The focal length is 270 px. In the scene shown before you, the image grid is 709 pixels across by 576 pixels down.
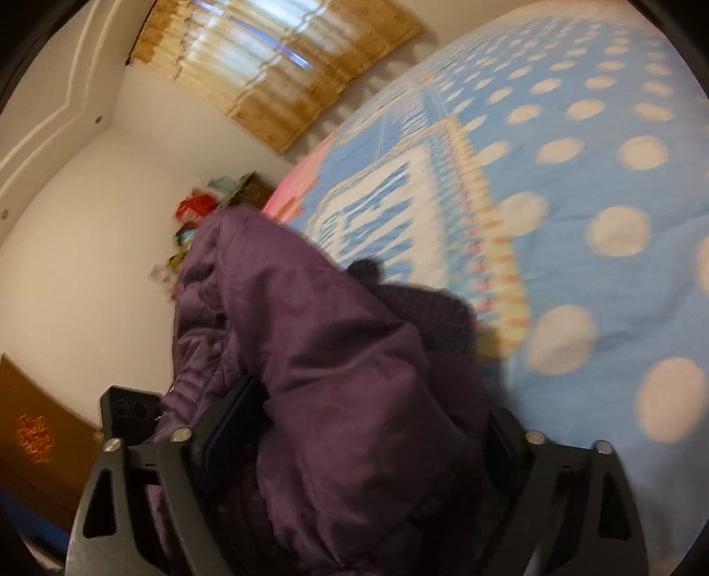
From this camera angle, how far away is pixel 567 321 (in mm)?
80

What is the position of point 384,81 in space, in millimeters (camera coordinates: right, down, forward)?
(169, -1426, 1302)

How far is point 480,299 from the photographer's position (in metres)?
0.12

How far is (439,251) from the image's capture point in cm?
15.5

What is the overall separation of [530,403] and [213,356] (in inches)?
5.39

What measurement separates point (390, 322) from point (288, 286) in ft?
0.12

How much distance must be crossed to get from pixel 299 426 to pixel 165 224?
2.48 m

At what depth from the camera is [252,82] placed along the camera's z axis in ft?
4.33

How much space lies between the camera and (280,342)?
0.09m

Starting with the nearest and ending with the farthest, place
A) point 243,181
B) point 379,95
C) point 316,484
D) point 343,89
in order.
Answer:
point 316,484 → point 379,95 → point 343,89 → point 243,181

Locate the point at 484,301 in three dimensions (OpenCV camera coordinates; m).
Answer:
(0.057, -0.002, 0.115)

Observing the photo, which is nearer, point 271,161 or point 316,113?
point 316,113

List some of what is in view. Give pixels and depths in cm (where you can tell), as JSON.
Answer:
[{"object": "dotted blue blanket", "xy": [576, 177], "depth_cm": 9.6}, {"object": "brown box", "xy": [36, 434]}]

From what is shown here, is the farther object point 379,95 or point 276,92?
point 276,92

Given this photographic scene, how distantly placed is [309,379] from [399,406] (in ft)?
0.09

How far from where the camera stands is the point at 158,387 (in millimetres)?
1483

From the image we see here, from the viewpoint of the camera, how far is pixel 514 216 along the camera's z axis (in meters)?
0.12

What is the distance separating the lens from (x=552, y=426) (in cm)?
6.8
